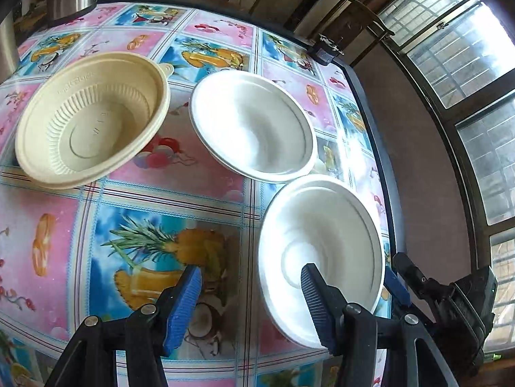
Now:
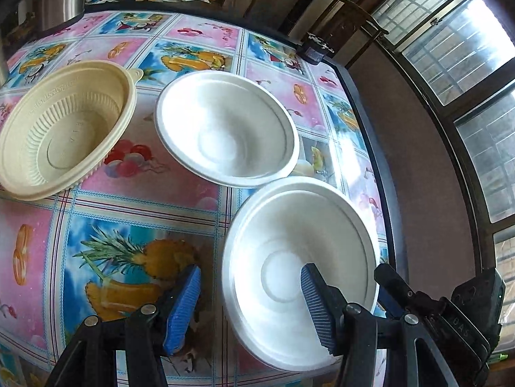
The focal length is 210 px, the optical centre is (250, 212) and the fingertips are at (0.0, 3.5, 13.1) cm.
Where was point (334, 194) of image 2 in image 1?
[348, 192]
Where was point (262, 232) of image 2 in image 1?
[284, 223]
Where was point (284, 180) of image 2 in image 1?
[306, 177]
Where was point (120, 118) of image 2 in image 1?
[158, 112]
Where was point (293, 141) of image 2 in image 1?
[312, 141]
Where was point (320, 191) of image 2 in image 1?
[336, 188]
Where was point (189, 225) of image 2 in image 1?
[217, 215]
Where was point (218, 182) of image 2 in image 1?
[248, 175]
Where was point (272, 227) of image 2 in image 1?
[292, 219]
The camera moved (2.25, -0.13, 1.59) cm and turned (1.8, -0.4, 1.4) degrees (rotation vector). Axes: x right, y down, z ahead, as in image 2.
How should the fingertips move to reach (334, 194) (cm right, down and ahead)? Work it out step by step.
Same point in image 1: (348, 192)
Lens distortion: too large to triangulate
Estimated depth ~ 17.0 cm
Right of the camera ~ 7.3 cm
Down from the camera ~ -1.6 cm
Offset = (right, down, depth) - fingertips = (7.3, -1.6, 17.0) - (0.0, 3.5, 13.1) = (7.3, -5.1, 3.9) cm
If I closed now, would that point be between the fingertips? no
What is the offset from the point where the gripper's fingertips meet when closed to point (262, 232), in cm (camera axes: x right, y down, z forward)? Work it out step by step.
Same point in image 1: (284, 223)
Lens distortion: small
Without the rotation = (284, 223) rotated by (-1.8, 0.4, -1.4) degrees = (286, 229)
Shift in x = 286 - 262 = 24 px
Pixels from centre = 286 - 250 = 36 px
Depth = (focal length * move right - pixels from centre * move ahead) / shift = (210 * 2.25 - 36 * 1.59) / 24 = (472.5 - 57.24) / 24 = 415.26 / 24 = 17.3 cm
Right of the camera = (x - centre x) * depth / focal length = (262 - 250) * 17.3 / 210 = 1.0 cm
Down from the camera = (y - centre y) * depth / focal length = (232 - 212) * 17.3 / 210 = 1.6 cm
Offset = (right, down, depth) - fingertips = (1.0, 1.6, 17.3) - (0.0, 3.5, 13.1) = (1.0, -1.9, 4.2) cm
If I closed now, would that point be between the fingertips? no
